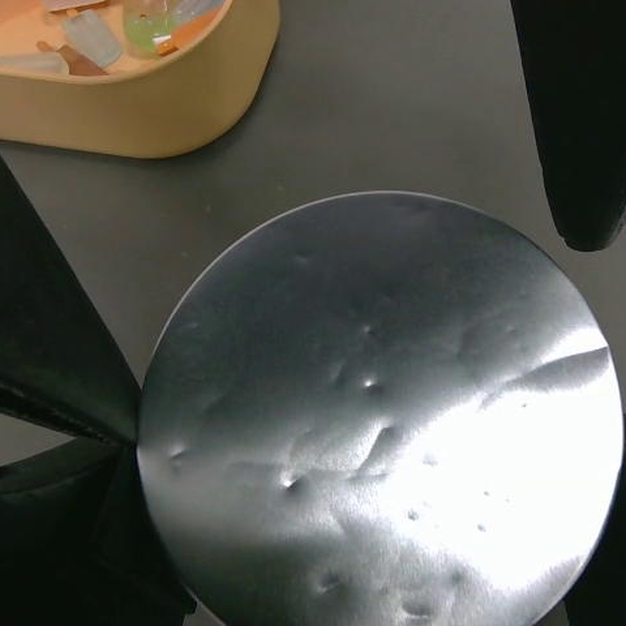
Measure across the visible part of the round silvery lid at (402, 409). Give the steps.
Actual size: about 7.8 cm
Edges: (141, 409), (621, 409)
Apparent size = 621 - 141 = 480 px
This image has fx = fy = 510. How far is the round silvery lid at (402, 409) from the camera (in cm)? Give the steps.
Distance from the camera = focal length * actual size / apparent size = 510 * 7.8 / 480 = 8.3 cm
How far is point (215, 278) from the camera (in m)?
0.09
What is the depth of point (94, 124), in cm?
16.4
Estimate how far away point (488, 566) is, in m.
0.07
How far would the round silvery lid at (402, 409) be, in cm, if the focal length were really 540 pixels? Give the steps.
Distance from the camera = focal length * actual size / apparent size = 540 * 7.8 / 480 = 8.8 cm
